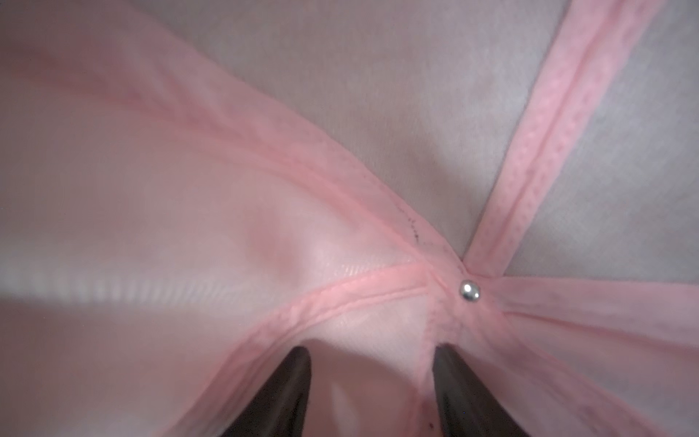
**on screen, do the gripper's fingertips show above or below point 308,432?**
above

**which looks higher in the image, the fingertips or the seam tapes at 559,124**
the seam tapes at 559,124

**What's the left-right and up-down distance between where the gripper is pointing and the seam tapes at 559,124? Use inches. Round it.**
right by 2 inches and up by 3 inches

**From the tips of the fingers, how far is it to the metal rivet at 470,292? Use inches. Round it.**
2 inches

